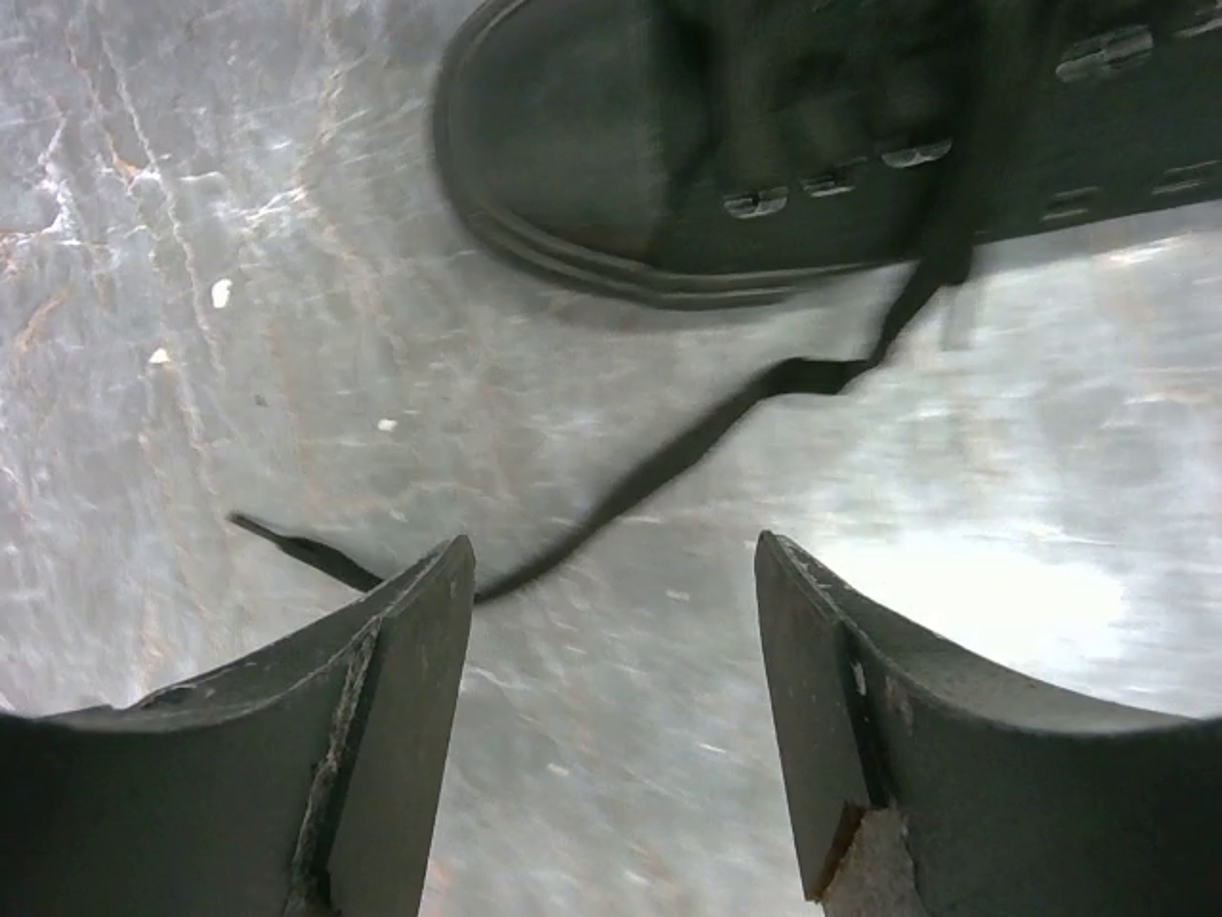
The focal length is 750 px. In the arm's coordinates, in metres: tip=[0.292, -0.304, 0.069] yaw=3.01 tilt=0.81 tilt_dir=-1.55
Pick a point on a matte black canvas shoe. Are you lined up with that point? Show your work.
Matte black canvas shoe: pixel (676, 153)
Where the gripper would land if lowered straight down: (649, 512)
Gap right in the image ≈ 0.012 m
Gap up in the image ≈ 0.080 m
Image right, in the arm's axes = (cos(yaw), sin(yaw)) = (cos(3.01), sin(3.01)) = (-0.991, 0.131)
Image up, in the arm's axes = (-sin(yaw), cos(yaw)) = (-0.131, -0.991)
Move = gap right · image right + gap up · image up = 0.012 · (-0.991, 0.131) + 0.080 · (-0.131, -0.991) = (-0.022, -0.078) m
New position = tip + move = (0.292, -0.304) + (-0.022, -0.078) = (0.270, -0.382) m
Length of the move = √((-0.022)² + (-0.078)²) = 0.081 m
Lined up (within 0.02 m)? 0.081 ≥ 0.02, so no
